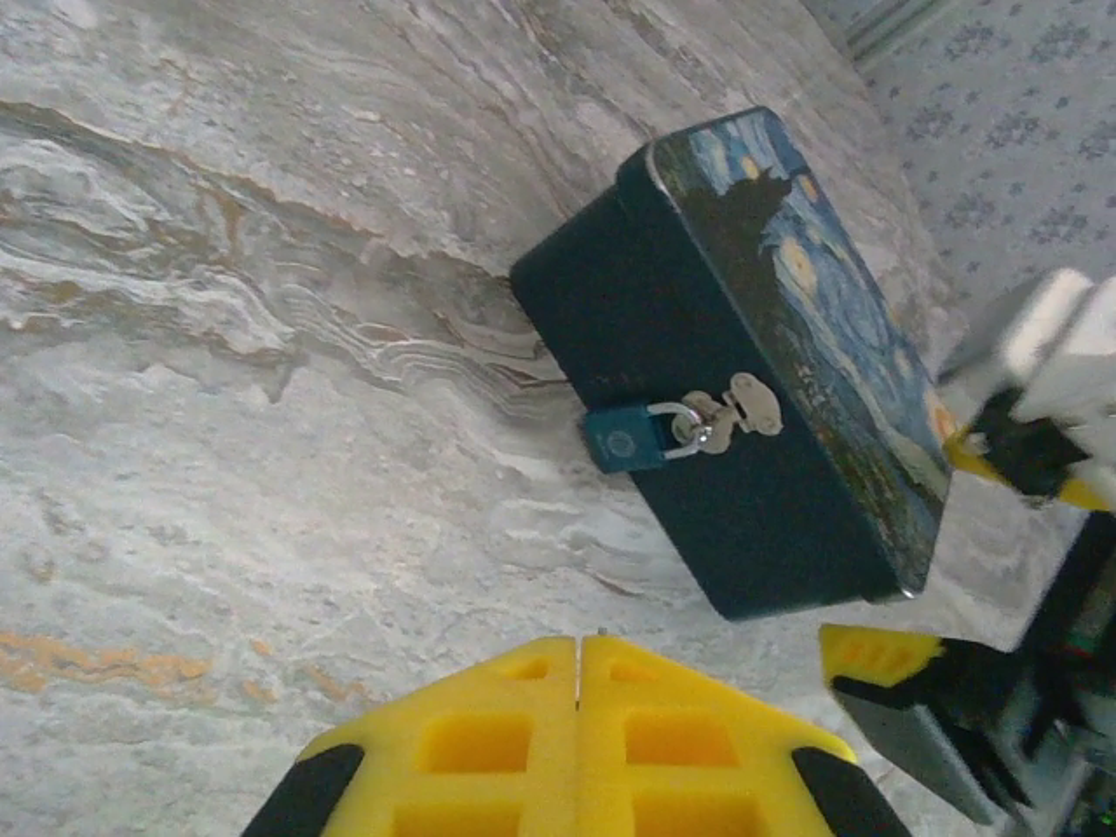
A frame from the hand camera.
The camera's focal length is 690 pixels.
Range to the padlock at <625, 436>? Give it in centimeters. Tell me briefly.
Seen from the camera, the padlock at <625, 436> lies at a depth of 24.2 centimeters.
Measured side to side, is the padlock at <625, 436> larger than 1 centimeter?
yes
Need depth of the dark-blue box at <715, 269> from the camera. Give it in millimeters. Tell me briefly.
The dark-blue box at <715, 269> sits 208 millimeters from the camera.
